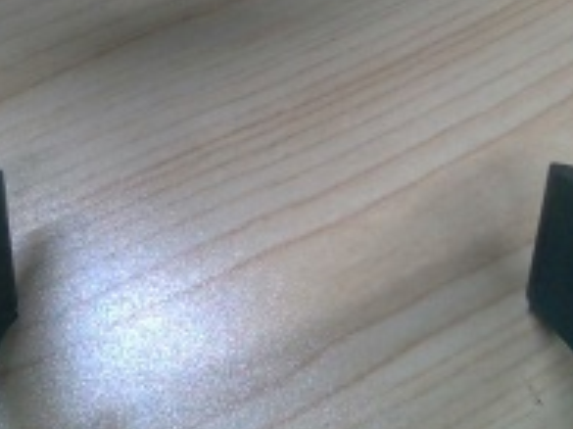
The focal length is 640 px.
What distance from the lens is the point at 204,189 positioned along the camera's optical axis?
0.366ft

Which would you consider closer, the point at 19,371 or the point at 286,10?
the point at 19,371

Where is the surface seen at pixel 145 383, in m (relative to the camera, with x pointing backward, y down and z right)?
(-0.099, 0.026, -0.022)

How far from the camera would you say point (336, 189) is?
11.5 cm

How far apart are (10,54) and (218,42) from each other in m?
0.041

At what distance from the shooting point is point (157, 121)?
4.53 inches

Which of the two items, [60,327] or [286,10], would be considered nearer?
[60,327]

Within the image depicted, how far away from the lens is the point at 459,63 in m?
0.127

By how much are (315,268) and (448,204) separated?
0.027 meters

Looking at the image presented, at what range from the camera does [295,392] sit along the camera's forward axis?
10.2 cm

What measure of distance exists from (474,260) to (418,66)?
0.128 ft

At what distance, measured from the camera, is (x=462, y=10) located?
132 mm

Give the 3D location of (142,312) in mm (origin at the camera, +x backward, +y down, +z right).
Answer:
(-103, 16, -23)

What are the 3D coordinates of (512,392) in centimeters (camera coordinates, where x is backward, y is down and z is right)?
(-10.6, 2.7, 3.4)

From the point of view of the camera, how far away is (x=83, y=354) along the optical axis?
99 mm

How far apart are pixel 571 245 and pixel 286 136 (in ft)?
0.163

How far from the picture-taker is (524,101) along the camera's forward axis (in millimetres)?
126

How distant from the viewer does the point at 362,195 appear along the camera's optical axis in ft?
0.377

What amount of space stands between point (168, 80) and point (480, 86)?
0.060m

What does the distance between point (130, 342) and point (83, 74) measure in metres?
0.051
